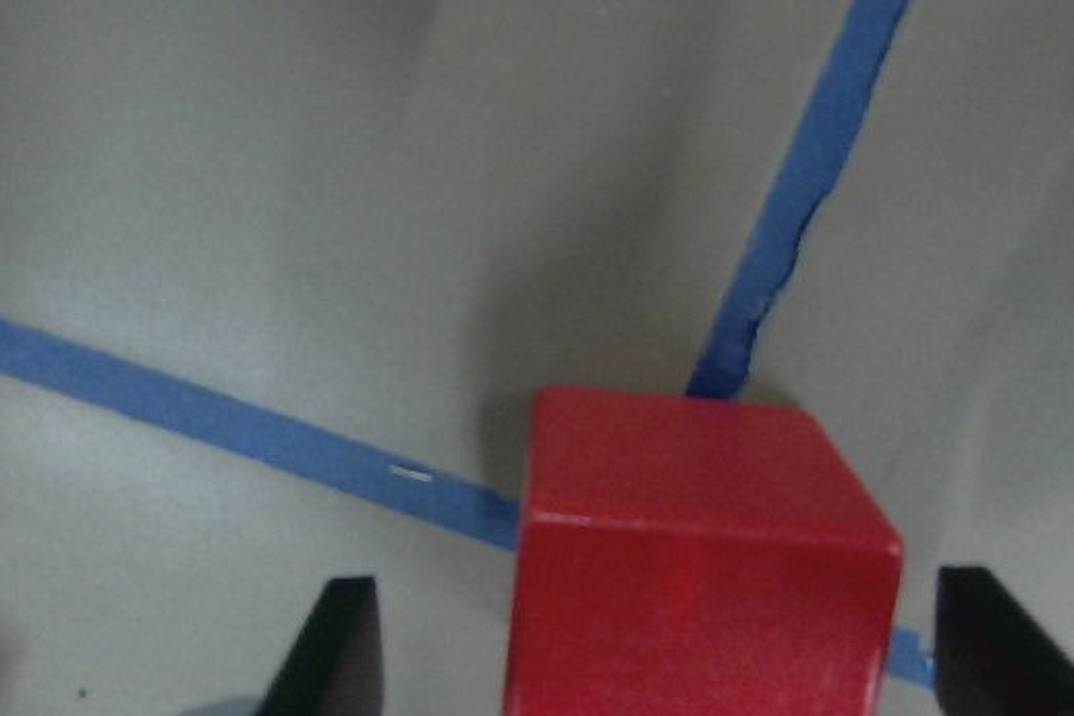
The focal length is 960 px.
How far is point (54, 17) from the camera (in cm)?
15.5
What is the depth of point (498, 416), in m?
0.169
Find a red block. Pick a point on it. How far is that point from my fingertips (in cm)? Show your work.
Where the fingertips would meet: at (651, 596), depth: about 16.0 cm
Red block: at (708, 569), depth: about 12.2 cm
Forward = object depth - fingertip depth = 12.2 - 16.0 = -3.8 cm
Right of the fingertips: about 0.4 cm
Down from the fingertips: about -1.7 cm
Total distance = sqrt(forward^2 + right^2 + down^2) = sqrt((-3.8)^2 + 0.4^2 + (-1.7)^2) = 4.2 cm
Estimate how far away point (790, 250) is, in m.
0.163
